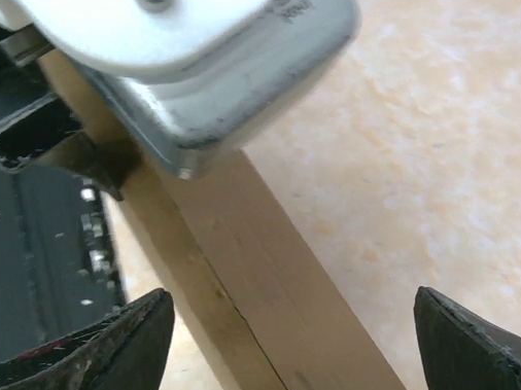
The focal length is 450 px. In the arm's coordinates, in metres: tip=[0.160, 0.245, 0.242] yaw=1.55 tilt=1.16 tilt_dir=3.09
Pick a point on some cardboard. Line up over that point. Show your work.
Cardboard: pixel (298, 363)
Where the gripper would land: (290, 307)
Error right in the picture ≈ 0.003 m
Error up in the picture ≈ -0.022 m
Picture right, in the arm's axes = (cos(yaw), sin(yaw)) = (cos(1.55), sin(1.55)) = (0.021, 1.000)
Picture up, in the arm's axes = (-sin(yaw), cos(yaw)) = (-1.000, 0.021)
Move = error right × picture right + error up × picture up = 0.003 × (0.021, 1.000) + (-0.022) × (-1.000, 0.021) = (0.022, 0.003) m
Goal = tip + move = (0.160, 0.245) + (0.022, 0.003) = (0.182, 0.248) m
Length of the move = √(0.022² + 0.003²) = 0.022 m
Lined up to begin with (within 0.02 m)? 0.022 ≥ 0.02, so no
